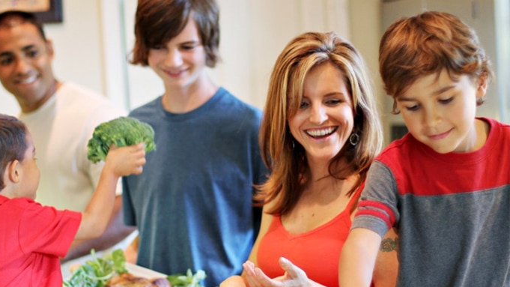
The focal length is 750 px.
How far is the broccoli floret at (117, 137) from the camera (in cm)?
178.6
